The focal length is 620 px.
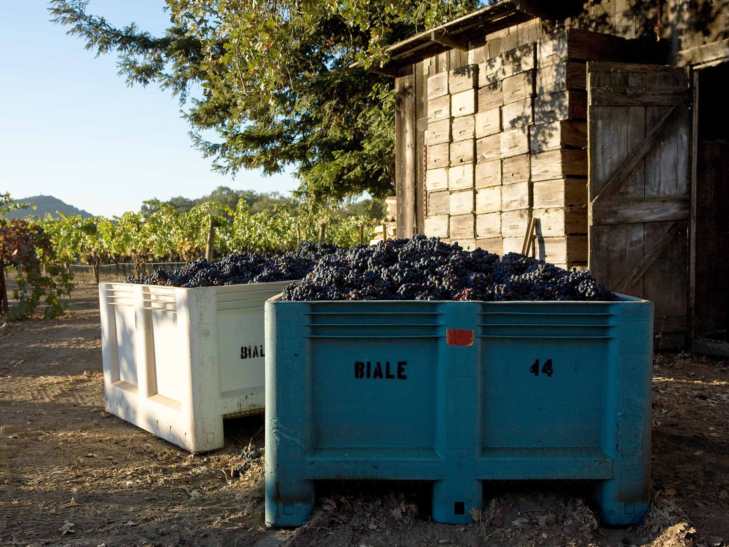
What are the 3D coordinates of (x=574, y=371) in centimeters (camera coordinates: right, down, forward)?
(90, 42, 267)

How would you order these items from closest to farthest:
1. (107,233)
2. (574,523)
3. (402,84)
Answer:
(574,523) < (402,84) < (107,233)

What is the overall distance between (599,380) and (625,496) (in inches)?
19.4

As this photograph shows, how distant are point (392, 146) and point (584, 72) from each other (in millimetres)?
6814

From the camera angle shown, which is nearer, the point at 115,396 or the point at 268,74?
the point at 115,396

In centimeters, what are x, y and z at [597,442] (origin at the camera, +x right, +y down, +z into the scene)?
(100, 72, 266)

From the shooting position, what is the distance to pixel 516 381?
268 centimetres

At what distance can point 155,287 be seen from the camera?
4.12 m

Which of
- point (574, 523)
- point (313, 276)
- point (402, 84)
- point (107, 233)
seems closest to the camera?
point (574, 523)

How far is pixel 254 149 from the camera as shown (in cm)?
1699

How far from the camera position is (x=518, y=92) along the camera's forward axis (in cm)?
692

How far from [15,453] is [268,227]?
1894 cm

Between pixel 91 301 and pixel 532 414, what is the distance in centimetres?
1439

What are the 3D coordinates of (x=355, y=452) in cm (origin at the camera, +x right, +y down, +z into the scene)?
(-4, 77, 269)

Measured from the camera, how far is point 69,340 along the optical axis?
29.5ft

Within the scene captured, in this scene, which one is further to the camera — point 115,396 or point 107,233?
point 107,233

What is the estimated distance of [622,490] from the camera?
8.57 ft

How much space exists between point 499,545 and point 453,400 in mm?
596

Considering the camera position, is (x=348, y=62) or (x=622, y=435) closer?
(x=622, y=435)

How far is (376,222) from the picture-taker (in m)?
23.7

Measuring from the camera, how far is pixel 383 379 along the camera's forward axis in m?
2.71

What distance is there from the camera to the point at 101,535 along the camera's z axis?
2.84 metres

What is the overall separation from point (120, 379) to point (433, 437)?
10.0 ft
